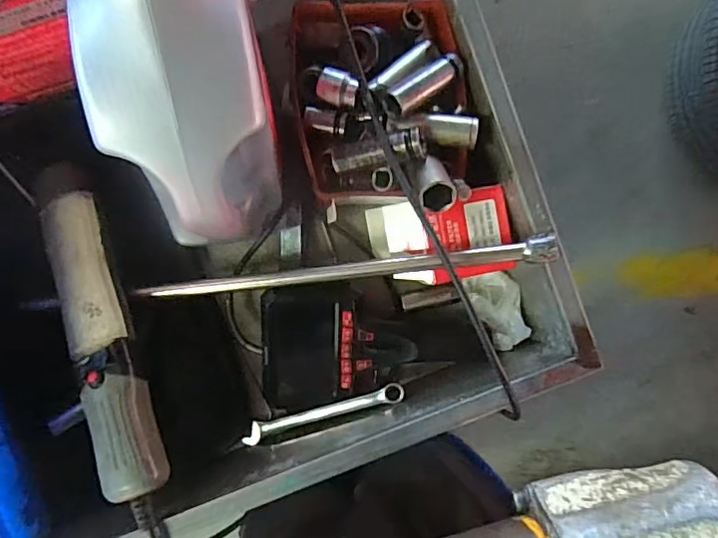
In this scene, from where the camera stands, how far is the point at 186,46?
334mm

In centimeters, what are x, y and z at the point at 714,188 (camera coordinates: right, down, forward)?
(92.6, -20.9, 145.0)

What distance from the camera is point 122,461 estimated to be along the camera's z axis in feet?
1.493

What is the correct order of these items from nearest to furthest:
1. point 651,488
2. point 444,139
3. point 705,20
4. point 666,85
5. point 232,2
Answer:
point 651,488 → point 232,2 → point 444,139 → point 705,20 → point 666,85

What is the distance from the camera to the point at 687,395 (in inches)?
61.55

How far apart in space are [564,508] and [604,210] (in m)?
1.560

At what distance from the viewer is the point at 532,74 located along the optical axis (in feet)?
5.245

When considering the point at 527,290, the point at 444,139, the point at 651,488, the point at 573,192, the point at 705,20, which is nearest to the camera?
the point at 651,488

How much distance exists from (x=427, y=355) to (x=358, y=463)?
0.143m

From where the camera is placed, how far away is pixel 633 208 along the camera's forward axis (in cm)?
161.7

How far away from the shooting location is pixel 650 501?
248 millimetres

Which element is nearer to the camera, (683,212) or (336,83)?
(336,83)

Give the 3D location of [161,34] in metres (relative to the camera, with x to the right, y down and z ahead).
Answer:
(-0.115, -0.136, 0.327)

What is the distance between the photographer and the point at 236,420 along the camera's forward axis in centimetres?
59.1

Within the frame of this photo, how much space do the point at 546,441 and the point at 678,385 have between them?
0.433 metres

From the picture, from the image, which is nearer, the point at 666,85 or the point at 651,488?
the point at 651,488

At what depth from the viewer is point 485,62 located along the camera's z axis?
1.583 feet

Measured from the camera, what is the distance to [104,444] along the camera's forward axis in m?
0.465

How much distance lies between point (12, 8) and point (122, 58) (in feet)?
0.389

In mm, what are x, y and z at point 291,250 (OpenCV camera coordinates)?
(-70, -19, 581)

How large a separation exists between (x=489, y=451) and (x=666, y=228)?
805mm

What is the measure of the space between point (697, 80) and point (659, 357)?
2.483 ft

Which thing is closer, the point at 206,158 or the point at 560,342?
the point at 206,158
